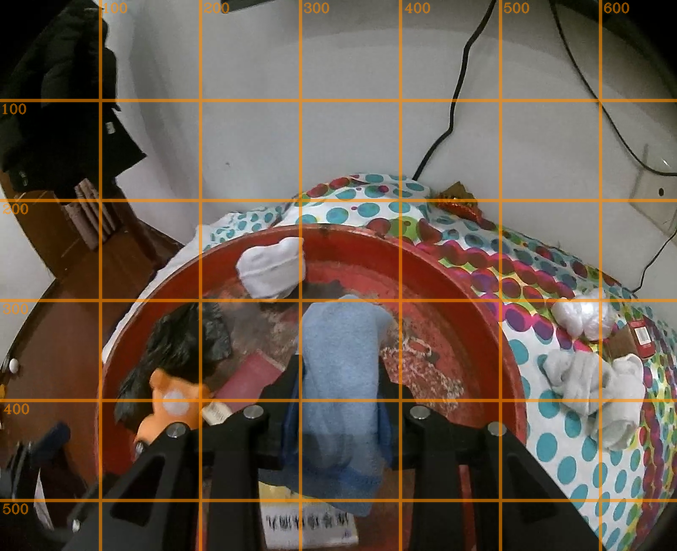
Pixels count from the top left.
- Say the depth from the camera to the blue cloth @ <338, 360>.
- The range from the camera to the blue cloth @ <338, 360> is 0.09 m.
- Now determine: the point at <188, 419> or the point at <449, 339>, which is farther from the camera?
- In this photo, of the point at <188, 419> and the point at <449, 339>, the more distant one is the point at <449, 339>.
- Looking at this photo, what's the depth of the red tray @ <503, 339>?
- By my estimate, the red tray @ <503, 339> is 0.15 m from the camera.
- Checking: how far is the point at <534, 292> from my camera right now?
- Seen from the camera, the point at <534, 292> lies at a depth of 0.21 m.
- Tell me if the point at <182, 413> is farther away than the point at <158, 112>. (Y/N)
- N.
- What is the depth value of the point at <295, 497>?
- The image puts the point at <295, 497> at a depth of 0.11 m.
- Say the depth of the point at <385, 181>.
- The camera is separated from the point at <385, 181> by 0.32 m.
